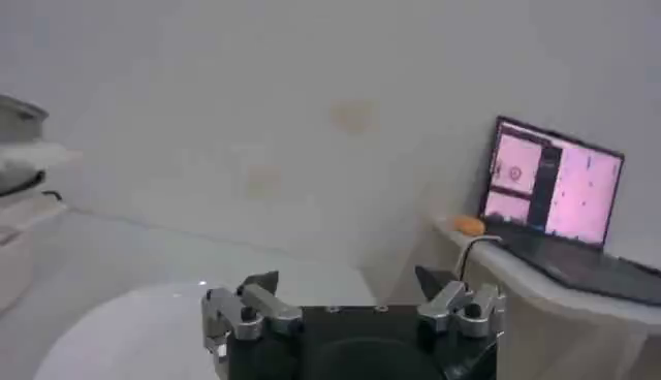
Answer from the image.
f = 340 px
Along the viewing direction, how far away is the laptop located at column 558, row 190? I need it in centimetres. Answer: 77.6
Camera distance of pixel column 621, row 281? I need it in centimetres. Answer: 59.1
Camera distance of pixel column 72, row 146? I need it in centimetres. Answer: 62.6
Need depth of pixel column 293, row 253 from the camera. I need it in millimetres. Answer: 733
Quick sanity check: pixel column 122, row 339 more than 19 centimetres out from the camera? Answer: yes
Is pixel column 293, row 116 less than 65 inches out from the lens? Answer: yes
